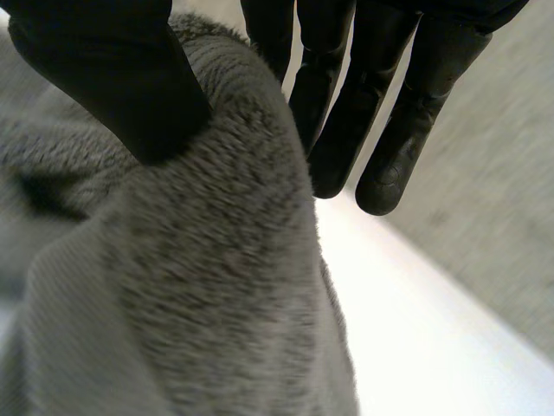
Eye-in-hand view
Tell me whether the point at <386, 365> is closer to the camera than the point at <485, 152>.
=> yes
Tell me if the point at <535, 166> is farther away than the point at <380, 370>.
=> yes
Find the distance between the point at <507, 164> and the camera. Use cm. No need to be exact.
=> approximately 57 centimetres
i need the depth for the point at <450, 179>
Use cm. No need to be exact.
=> approximately 61 centimetres
